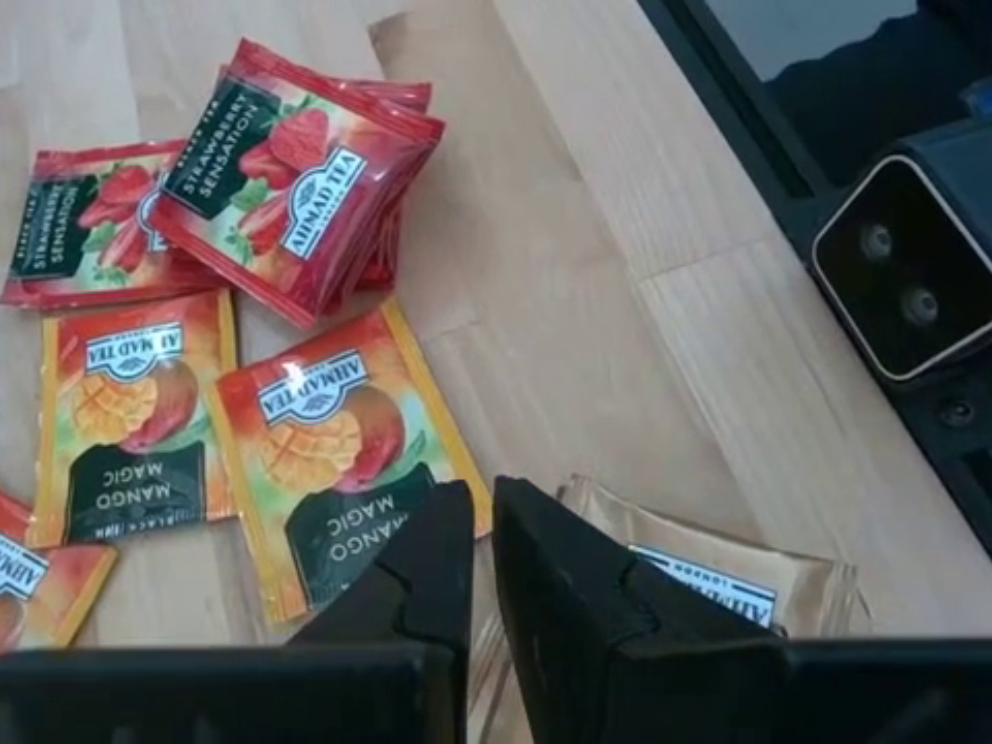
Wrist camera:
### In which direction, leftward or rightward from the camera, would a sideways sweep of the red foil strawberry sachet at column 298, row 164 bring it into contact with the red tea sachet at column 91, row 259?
leftward

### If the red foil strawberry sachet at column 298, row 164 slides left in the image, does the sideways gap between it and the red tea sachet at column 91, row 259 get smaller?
yes

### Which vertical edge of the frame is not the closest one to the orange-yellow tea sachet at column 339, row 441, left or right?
right

